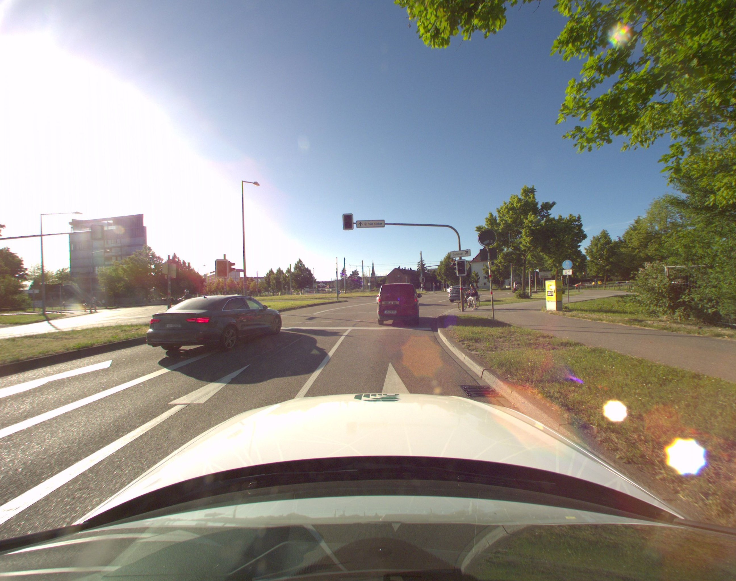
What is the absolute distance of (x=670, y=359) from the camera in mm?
4735

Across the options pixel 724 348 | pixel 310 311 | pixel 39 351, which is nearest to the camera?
pixel 724 348

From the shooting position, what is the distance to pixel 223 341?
6.79 metres

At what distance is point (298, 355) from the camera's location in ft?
21.2

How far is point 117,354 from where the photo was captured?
270 inches

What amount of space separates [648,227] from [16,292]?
312 ft

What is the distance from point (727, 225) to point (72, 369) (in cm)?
1546

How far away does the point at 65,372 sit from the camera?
206 inches

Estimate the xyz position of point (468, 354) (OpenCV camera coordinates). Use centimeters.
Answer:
(199, 136, 575)

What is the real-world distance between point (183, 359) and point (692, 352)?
33.3ft

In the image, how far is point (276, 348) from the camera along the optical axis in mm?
7174

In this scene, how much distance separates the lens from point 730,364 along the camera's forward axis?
432 centimetres

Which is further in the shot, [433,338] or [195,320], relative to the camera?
[433,338]

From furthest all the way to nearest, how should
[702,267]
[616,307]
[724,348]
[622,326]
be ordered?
[616,307] → [702,267] → [622,326] → [724,348]

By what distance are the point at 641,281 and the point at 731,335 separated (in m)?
6.78

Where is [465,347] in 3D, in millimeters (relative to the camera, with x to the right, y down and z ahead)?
(2183, 1366, 6494)

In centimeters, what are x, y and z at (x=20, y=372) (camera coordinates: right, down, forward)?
(-682, 159, 532)

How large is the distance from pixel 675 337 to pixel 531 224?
18.1 metres

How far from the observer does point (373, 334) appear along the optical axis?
9.26 m

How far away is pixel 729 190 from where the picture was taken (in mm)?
5461

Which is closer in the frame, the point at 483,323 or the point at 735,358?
the point at 735,358

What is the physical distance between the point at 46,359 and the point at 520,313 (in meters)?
15.8

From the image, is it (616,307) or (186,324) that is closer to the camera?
(186,324)
